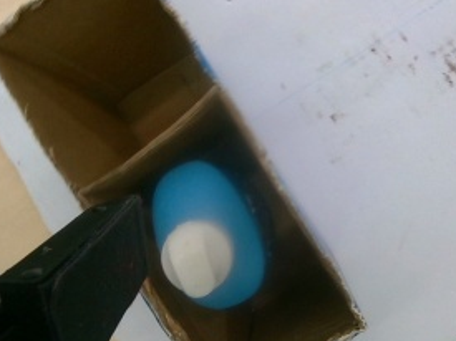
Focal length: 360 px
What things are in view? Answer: A divided cardboard box, a blue object with a white top, a black object at the left edge, and a white surface with dark marks.
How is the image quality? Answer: The image is soft and slightly blurry, with a bright surface and a darker box interior.
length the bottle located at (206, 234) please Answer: Taking its longest dimension, the bottle located at (206, 234) measures about 3.2 inches.
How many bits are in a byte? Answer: Eight bits
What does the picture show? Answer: A blue, rounded object with a white cap-like top sits in one compartment of an open, divided cardboard box on a white surface.
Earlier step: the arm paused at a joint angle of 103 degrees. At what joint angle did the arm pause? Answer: 103 degrees
